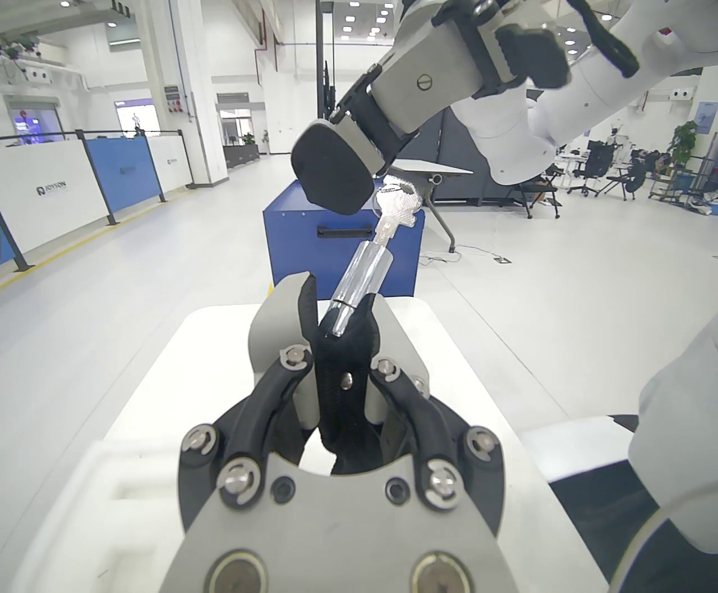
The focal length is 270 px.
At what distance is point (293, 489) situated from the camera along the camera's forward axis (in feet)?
0.199

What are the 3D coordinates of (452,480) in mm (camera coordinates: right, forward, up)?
(25, 59, -41)

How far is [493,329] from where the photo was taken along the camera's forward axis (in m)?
1.612

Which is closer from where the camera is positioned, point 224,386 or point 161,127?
point 224,386

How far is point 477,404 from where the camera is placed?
426mm

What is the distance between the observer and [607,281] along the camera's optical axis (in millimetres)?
2123

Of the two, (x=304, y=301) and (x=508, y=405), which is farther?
(x=508, y=405)

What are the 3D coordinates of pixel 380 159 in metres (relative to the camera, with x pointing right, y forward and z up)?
(0.024, 0.172, 0.091)

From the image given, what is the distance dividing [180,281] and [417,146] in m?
3.631

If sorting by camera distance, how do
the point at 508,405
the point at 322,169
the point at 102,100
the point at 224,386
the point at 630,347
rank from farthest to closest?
the point at 102,100
the point at 630,347
the point at 508,405
the point at 224,386
the point at 322,169

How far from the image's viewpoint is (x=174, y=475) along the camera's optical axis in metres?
0.301

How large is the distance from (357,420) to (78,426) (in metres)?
1.476

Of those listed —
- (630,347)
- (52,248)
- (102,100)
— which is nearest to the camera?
(630,347)

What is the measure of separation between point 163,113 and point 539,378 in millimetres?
6675

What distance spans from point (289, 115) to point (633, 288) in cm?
729.0

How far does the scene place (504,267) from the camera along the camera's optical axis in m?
2.375

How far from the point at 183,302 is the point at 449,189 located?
164.28 inches

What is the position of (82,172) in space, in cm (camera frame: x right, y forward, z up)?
(-317.0, 301.5, 156.6)

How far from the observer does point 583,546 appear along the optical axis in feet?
0.832

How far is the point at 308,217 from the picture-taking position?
2.202 feet

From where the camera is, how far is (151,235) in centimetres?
312.3

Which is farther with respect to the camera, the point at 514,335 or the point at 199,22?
the point at 199,22

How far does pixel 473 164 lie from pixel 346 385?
491.2 centimetres
